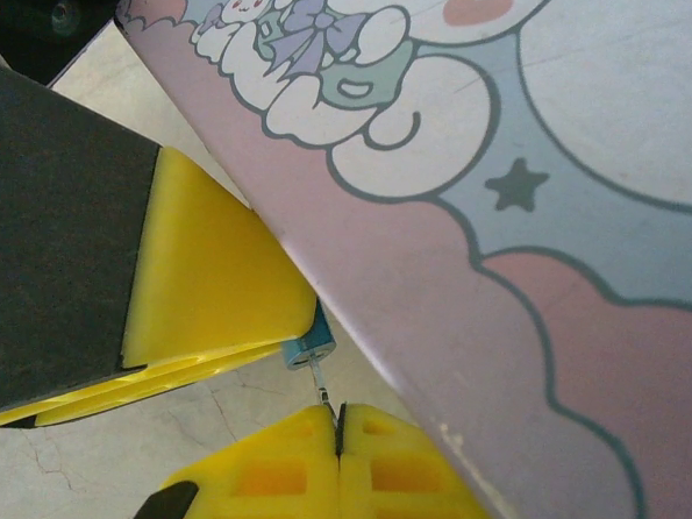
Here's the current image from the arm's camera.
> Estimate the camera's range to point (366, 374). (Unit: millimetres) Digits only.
137
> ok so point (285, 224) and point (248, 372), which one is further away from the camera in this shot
point (248, 372)
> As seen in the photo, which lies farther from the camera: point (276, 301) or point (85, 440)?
point (85, 440)
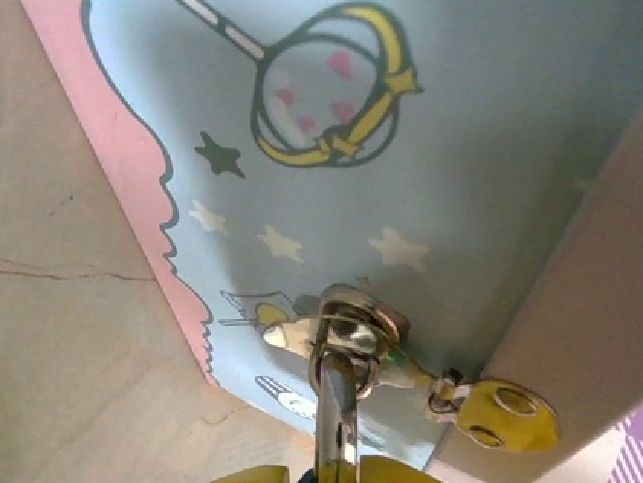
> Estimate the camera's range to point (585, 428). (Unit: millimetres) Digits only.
74
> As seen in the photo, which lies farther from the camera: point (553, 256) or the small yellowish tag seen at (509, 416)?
small yellowish tag seen at (509, 416)
